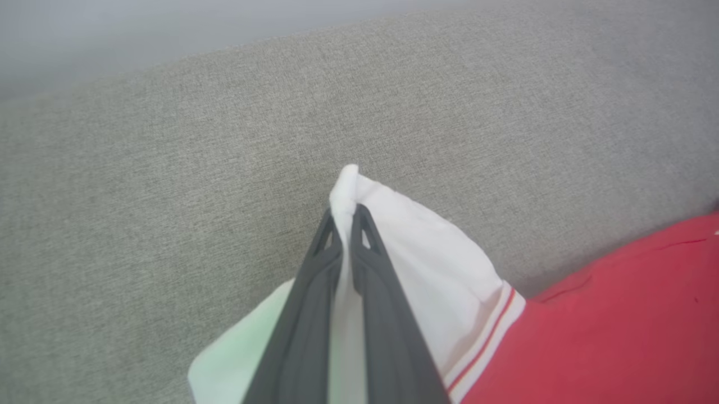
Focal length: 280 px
Operator: At what distance from the camera does the spot at pixel (163, 228) appear?
Robot: 6 inches
Operator: How far away from the viewer does the spot at pixel (553, 47) sit?
Robot: 10 inches
Operator: camera to the spot at pixel (446, 77) distance pls
Robot: 9 inches
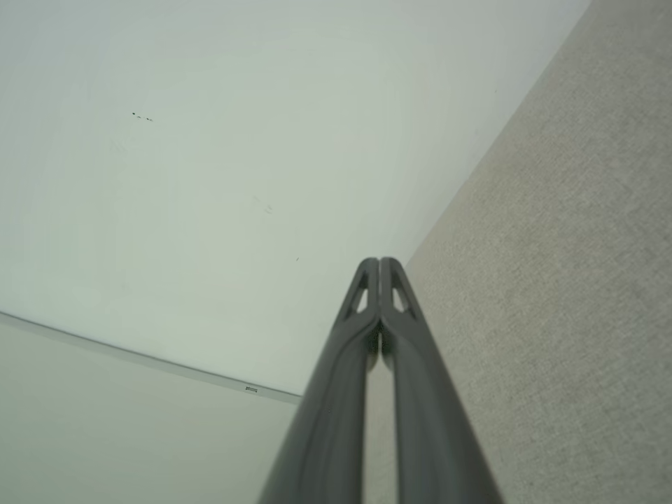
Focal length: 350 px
Operator: At what distance from the camera does the spot at pixel (493, 257) appear?
Robot: 11 inches
Operator: How far away from the viewer does the spot at pixel (565, 67) sit?
Robot: 11 inches
Operator: camera to the spot at pixel (162, 32) distance pls
Robot: 22 inches
